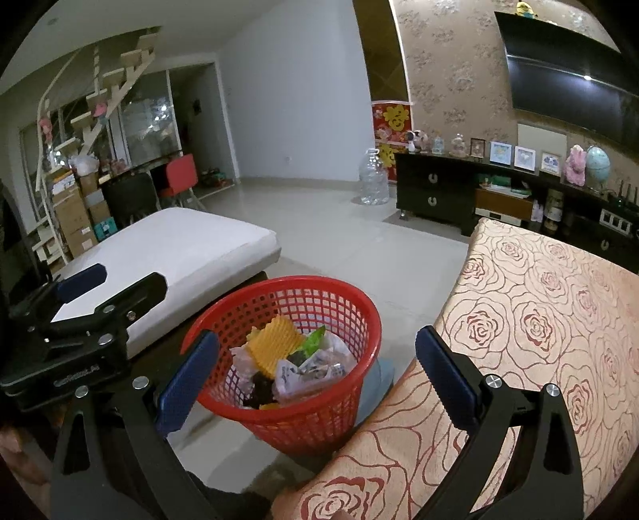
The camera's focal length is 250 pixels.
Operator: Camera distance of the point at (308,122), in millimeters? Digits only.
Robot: 2185
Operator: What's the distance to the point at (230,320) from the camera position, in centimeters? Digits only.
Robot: 30.1
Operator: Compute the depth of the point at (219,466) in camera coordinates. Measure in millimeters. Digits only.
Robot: 435
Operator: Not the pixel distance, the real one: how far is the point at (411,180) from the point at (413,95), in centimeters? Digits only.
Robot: 74.6
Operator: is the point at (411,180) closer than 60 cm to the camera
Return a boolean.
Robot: False
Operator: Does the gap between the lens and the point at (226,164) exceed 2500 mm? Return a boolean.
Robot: True
